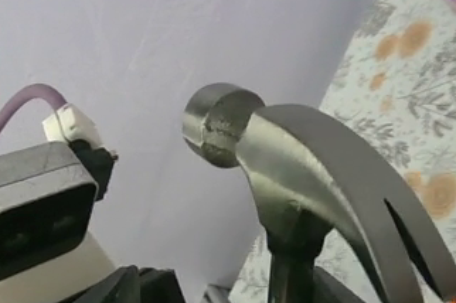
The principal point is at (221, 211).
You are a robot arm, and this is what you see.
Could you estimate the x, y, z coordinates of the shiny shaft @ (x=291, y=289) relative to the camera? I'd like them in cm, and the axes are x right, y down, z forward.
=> (1.7, 1.9, 13.5)
